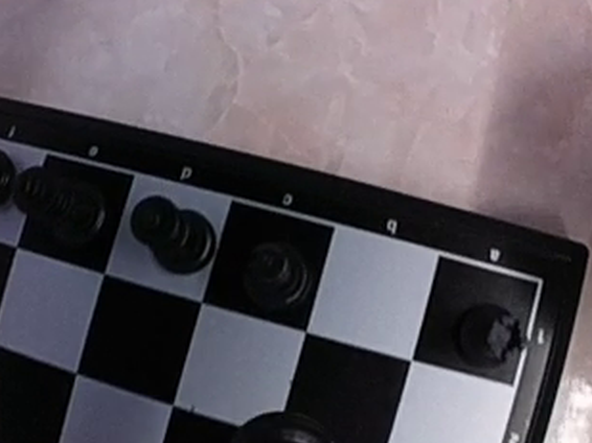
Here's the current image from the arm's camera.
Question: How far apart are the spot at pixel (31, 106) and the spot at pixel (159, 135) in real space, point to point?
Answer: Just about 1.8 inches.

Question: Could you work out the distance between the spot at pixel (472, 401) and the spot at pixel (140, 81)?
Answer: Roughly 5.9 inches.

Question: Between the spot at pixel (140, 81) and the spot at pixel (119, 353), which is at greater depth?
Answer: I'd go with the spot at pixel (140, 81).

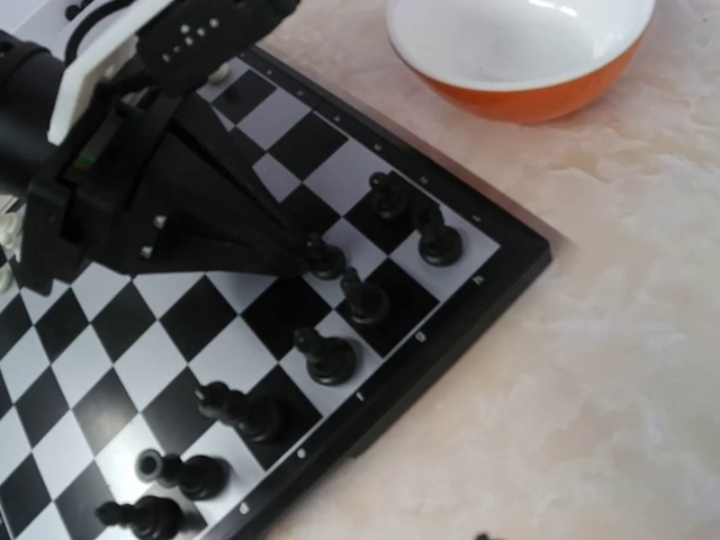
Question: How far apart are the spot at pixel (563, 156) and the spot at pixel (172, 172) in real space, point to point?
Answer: Just about 6.7 inches.

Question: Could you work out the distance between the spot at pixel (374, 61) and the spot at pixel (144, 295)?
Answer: Roughly 7.1 inches.

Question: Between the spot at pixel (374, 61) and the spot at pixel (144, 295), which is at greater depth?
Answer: I'd go with the spot at pixel (374, 61).

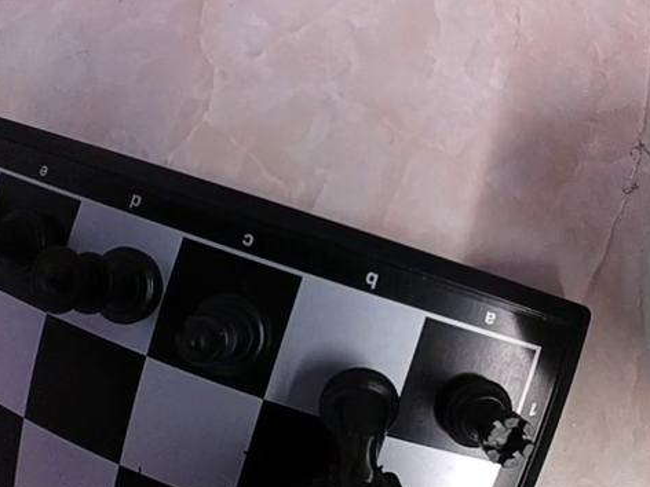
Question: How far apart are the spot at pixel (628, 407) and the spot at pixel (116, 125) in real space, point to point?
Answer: Just about 7.3 inches.

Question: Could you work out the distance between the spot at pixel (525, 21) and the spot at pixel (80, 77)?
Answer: Roughly 5.9 inches.

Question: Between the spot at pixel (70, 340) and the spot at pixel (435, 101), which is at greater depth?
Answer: I'd go with the spot at pixel (435, 101).

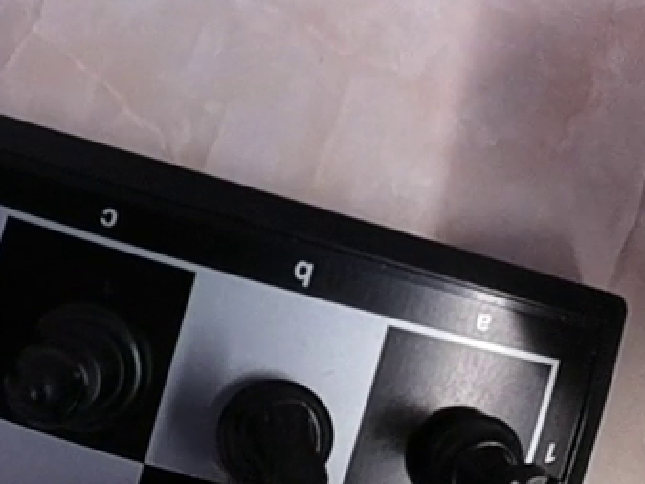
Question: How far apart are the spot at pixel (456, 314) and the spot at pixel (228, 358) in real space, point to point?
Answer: Just about 1.5 inches.

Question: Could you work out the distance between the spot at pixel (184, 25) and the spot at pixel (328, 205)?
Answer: Roughly 1.7 inches.

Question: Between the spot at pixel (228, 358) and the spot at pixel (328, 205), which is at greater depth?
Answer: I'd go with the spot at pixel (328, 205).

